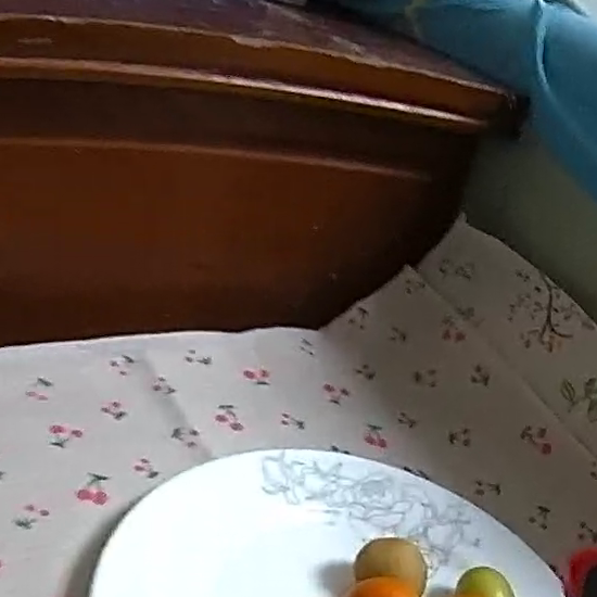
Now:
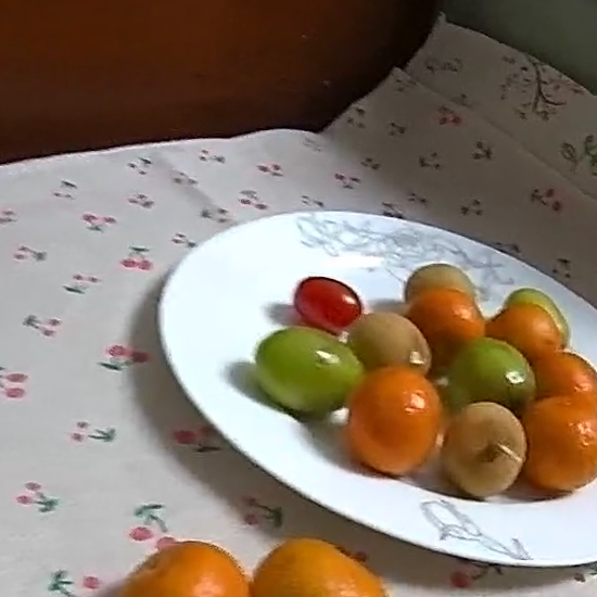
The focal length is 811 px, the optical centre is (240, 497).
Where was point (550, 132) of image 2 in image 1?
[552, 367]
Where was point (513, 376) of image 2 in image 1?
out of view
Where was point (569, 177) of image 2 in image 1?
[563, 419]
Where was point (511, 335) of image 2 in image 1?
out of view
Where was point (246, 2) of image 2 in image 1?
[256, 190]
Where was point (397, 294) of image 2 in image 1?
[349, 560]
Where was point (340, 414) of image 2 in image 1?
out of view
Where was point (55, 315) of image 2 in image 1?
out of view
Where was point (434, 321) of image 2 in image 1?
out of view
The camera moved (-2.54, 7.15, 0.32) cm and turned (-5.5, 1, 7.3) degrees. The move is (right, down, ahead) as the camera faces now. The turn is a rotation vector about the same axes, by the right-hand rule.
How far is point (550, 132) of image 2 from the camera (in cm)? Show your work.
Same point in image 1: (552, 367)
Lens distortion: too large to triangulate
Depth by eye ~ 37.4 cm
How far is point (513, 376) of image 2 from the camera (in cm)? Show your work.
Same point in image 1: out of view, so can't triangulate
Depth by eye ~ 25.7 cm
